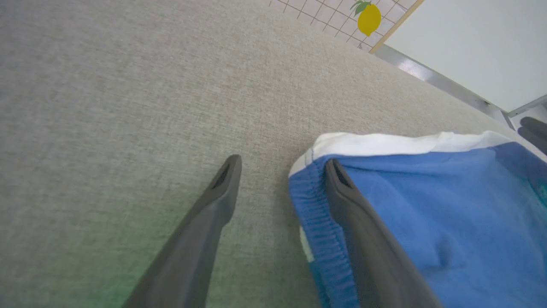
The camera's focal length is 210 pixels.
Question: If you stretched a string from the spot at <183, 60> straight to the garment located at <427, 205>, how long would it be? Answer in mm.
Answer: They're about 190 millimetres apart.

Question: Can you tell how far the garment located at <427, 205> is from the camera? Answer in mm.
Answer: Somewhere near 144 millimetres.

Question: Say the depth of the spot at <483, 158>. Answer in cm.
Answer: Close to 20.4 centimetres.

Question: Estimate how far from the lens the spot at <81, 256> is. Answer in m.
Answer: The spot at <81, 256> sits about 0.072 metres away.

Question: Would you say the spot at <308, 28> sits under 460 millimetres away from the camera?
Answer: Yes

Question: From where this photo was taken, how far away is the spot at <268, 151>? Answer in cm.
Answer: Close to 11.9 centimetres.

